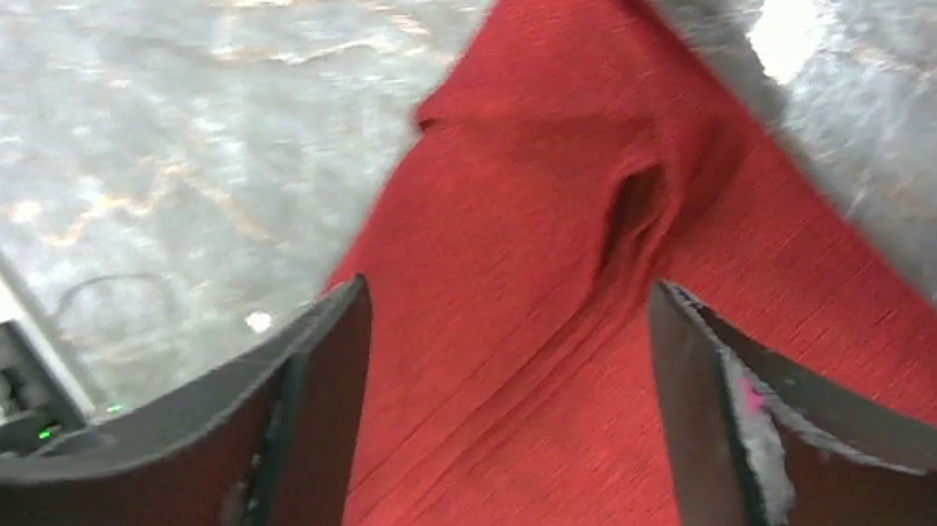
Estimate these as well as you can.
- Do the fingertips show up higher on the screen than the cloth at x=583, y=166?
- no
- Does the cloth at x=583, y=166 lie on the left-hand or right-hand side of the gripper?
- right
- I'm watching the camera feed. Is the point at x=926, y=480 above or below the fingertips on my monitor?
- below
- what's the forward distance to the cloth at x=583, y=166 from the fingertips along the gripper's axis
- 2.0in
